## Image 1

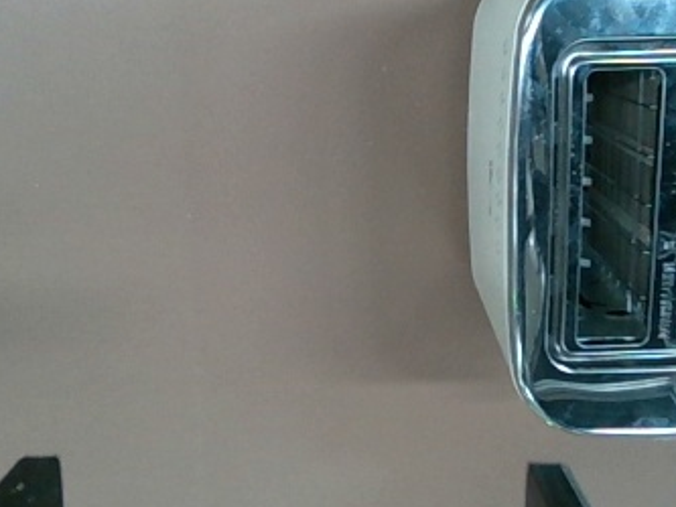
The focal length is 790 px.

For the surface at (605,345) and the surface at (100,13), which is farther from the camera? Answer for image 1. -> The surface at (100,13).
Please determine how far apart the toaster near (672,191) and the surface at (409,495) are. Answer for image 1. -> 36 cm.
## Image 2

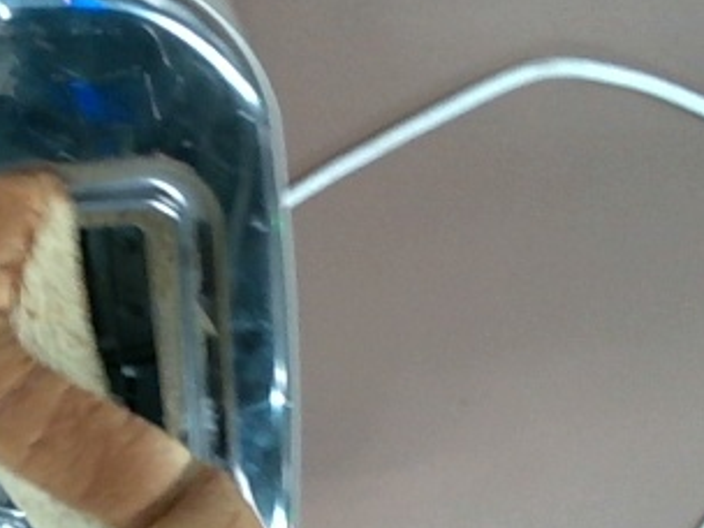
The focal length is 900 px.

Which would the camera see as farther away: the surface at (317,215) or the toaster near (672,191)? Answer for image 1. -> The surface at (317,215).
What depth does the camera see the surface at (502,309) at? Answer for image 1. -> 42 cm.
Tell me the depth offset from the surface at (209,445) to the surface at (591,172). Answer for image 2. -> 19 cm.
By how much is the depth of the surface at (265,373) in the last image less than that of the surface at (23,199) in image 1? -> 34 cm.
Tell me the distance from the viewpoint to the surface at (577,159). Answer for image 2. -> 43 cm.
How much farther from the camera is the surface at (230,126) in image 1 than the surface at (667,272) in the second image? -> 8 cm.
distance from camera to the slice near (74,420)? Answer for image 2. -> 14 cm.
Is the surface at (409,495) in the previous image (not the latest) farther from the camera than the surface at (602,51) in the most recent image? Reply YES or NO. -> YES.
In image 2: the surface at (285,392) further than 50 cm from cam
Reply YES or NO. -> NO.
